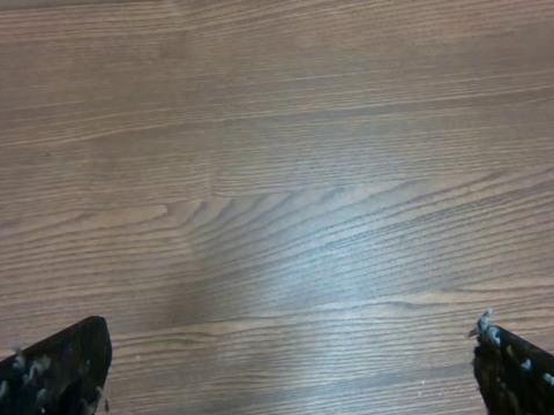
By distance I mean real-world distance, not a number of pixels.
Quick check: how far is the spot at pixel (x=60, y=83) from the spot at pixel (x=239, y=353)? Roughly 35.2 centimetres.
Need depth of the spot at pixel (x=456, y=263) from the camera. Roughly 38.4 centimetres.
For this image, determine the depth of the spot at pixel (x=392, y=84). Roughly 43.5 centimetres.
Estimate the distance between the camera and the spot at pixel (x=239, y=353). Roughly 36.1 centimetres.
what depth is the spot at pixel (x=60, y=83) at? Roughly 42.9 centimetres.
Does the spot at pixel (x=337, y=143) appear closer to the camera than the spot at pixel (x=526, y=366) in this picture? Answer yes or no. No.
